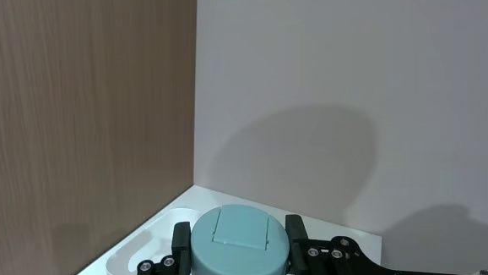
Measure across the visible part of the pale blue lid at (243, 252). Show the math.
True size ≈ 4.8 cm
Endpoints: (192, 254), (289, 251)
Size in the image = √((289 - 192)² + (254 - 251)²) = 97 px
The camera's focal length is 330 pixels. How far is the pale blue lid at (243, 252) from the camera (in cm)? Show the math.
Depth = focal length × true size / size in the image = 330 × 4.8 / 97 = 16.3 cm
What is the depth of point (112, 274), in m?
0.47
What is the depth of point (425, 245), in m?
0.70
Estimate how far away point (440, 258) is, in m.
0.69
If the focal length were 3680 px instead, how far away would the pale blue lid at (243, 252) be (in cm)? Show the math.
Depth = focal length × true size / size in the image = 3680 × 4.8 / 97 = 182.1 cm
